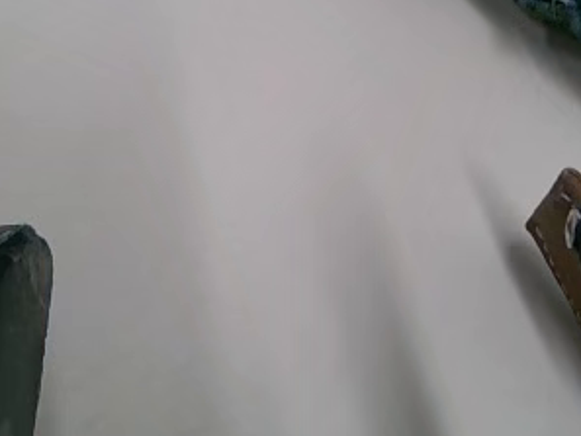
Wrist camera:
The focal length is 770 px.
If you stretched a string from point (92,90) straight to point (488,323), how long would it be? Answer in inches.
4.6 in or so.
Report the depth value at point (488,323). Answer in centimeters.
The camera is 16.3 cm from point (488,323).
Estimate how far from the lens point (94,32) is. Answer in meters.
I'd say 0.216 m.
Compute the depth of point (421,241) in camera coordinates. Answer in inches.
Roughly 6.9 in.
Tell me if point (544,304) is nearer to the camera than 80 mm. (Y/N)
N
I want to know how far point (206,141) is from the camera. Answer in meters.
0.193 m, roughly.
